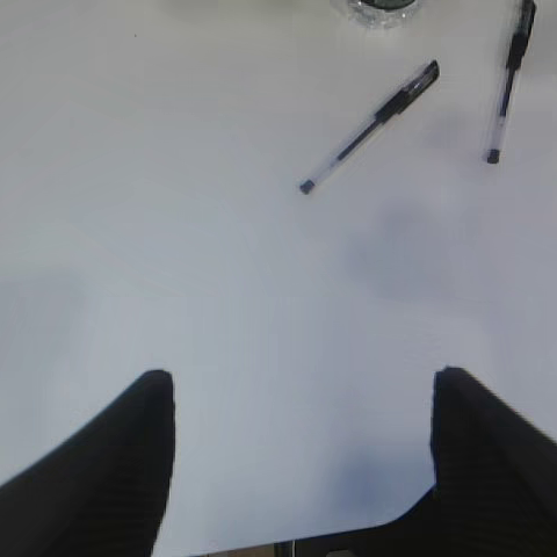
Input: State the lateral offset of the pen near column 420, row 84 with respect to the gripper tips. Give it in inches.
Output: 3.7 inches to the right.
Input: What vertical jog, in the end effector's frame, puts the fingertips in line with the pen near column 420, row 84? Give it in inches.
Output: 1.6 inches up.
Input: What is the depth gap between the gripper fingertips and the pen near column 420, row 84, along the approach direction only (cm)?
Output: 36.0 centimeters.
